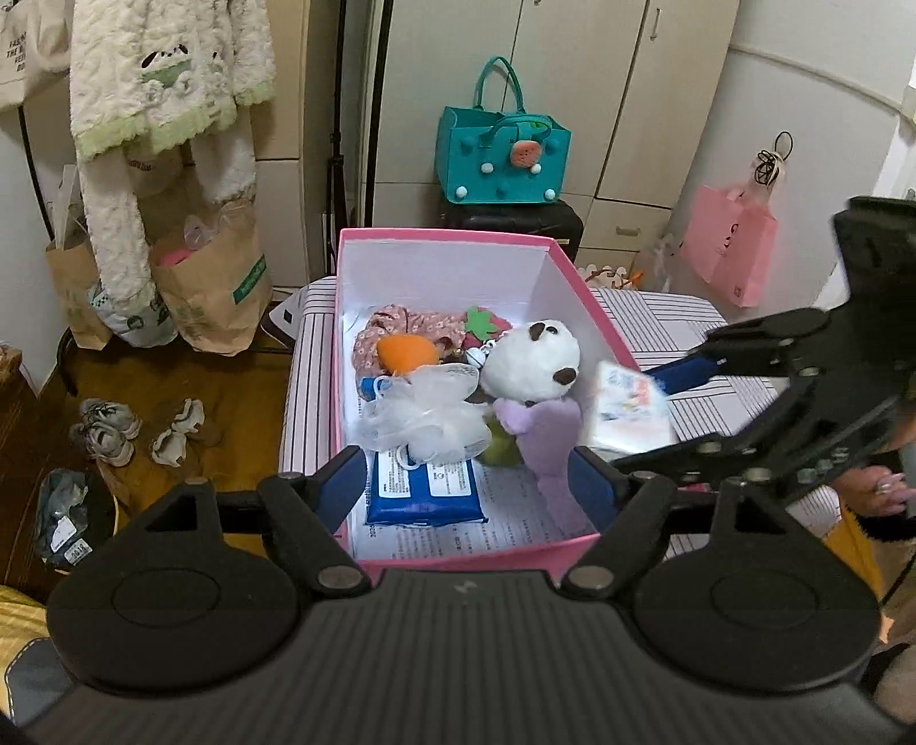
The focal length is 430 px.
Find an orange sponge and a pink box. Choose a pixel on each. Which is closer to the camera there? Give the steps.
Orange sponge: at (402, 353), depth: about 33.6 cm
Pink box: at (522, 278), depth: about 42.3 cm
Compare the depths: 33.6 < 42.3
Answer: orange sponge
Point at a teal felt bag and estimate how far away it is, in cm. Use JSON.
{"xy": [491, 156], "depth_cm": 88.8}
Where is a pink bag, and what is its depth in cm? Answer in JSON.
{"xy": [730, 239], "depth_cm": 99.7}
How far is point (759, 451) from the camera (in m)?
0.12
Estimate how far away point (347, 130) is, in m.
1.13
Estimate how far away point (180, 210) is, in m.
1.00
